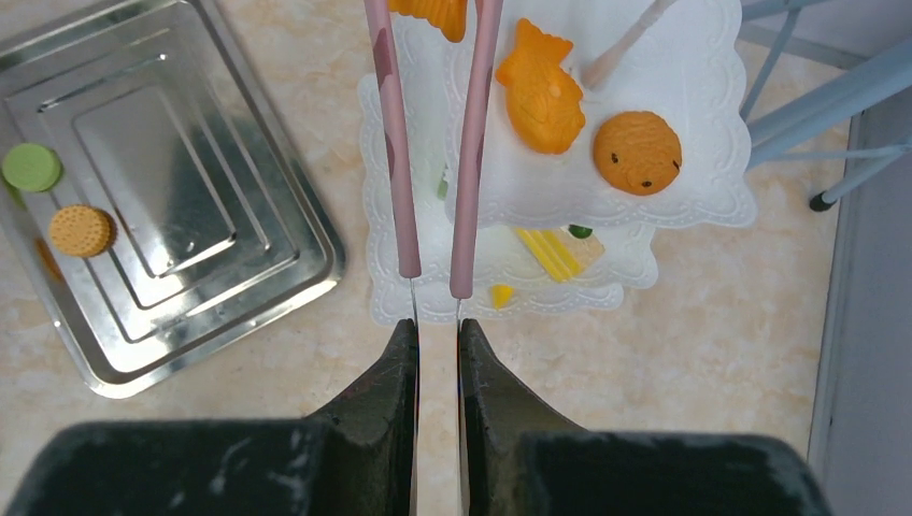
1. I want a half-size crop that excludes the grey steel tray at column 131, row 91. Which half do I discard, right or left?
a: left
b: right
a
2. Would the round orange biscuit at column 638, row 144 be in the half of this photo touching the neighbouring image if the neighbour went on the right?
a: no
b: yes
b
